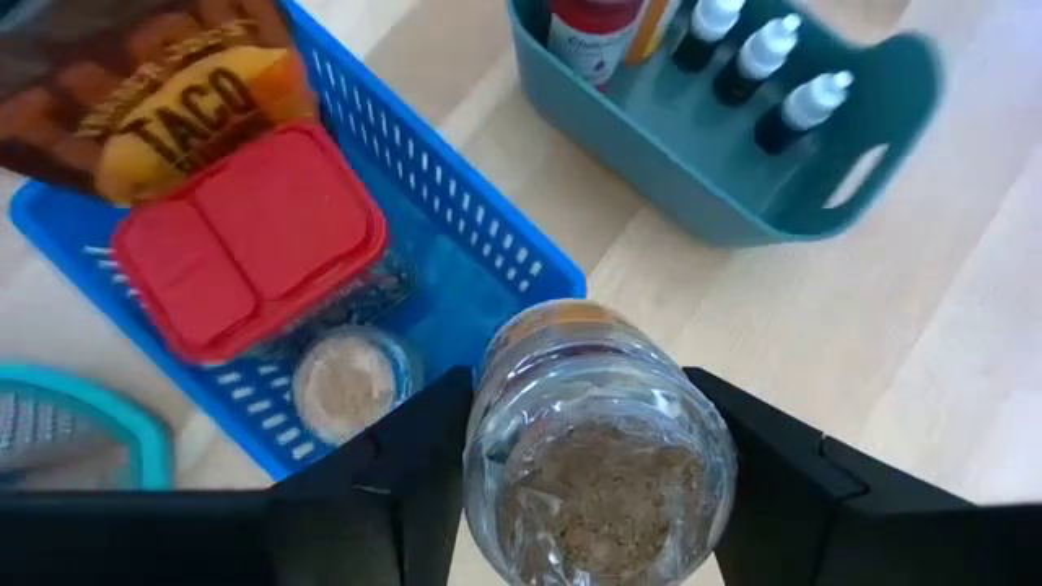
* **camera range to the blue slatted plastic tray at column 489, row 246:** 8 inches
* **the pale lid at column 342, row 384 z-depth:** 6 inches
* **the red flat lidded box at column 253, row 246 distance from viewpoint:** 6 inches
* **the grey-blue rectangular tray at column 748, row 165 compared to the brown taco packet at column 147, row 90, nearer:** the brown taco packet
